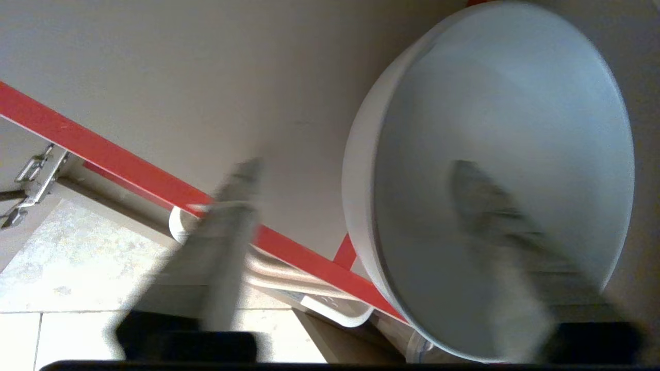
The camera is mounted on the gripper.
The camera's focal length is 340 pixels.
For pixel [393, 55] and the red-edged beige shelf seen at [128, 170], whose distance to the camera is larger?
Pixel [393, 55].
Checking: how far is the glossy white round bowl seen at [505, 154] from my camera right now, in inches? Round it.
Around 6 in.
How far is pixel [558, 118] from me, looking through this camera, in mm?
Around 134 mm.
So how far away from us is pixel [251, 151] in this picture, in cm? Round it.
Around 14 cm.
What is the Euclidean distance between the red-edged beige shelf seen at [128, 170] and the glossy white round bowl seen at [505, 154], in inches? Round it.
Around 6 in.
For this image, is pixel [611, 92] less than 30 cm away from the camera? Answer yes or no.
Yes.
